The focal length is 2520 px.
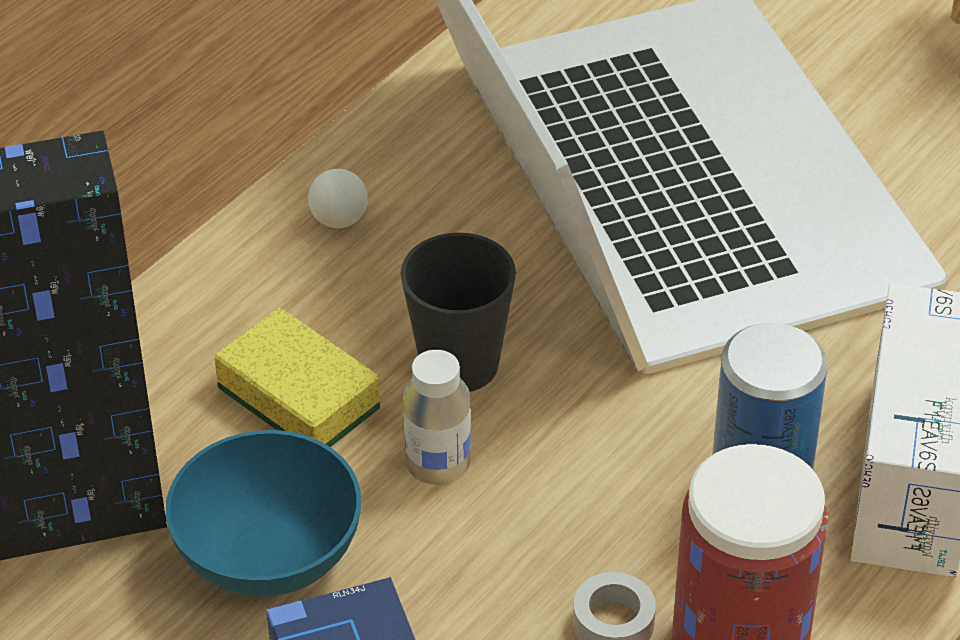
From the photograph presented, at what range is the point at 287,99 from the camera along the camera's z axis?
335.4 centimetres

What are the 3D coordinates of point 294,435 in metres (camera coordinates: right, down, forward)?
(-0.119, 0.074, 1.620)

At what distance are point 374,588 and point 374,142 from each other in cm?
61.3

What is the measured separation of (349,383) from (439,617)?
0.183m

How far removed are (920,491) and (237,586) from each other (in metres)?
0.423

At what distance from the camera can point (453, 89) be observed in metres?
1.932

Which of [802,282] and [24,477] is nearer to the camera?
[24,477]

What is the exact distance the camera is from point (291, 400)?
1.663 metres

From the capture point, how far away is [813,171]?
1848 mm

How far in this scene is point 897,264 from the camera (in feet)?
5.839

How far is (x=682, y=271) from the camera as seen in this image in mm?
1774

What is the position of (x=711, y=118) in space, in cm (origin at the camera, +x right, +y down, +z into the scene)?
(17.3, -15.1, 188.9)

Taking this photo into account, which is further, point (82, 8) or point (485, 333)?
point (82, 8)

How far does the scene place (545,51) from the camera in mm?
1944

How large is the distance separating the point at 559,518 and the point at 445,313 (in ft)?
0.500

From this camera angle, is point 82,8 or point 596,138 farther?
point 82,8

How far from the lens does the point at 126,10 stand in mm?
3487
